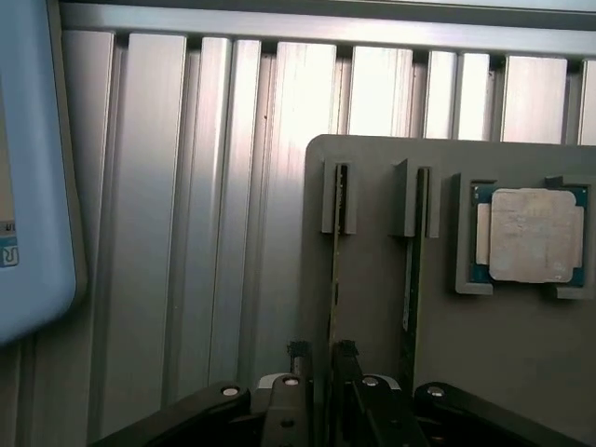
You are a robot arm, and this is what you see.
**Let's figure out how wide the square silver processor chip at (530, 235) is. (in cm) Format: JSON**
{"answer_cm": 4.3}

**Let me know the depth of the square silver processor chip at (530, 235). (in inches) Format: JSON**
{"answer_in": 6.6}

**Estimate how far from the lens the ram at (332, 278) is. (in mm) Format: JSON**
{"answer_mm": 163}

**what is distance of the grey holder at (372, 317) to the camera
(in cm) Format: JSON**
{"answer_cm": 18.3}

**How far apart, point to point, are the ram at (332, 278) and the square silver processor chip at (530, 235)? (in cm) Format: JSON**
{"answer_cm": 9.4}

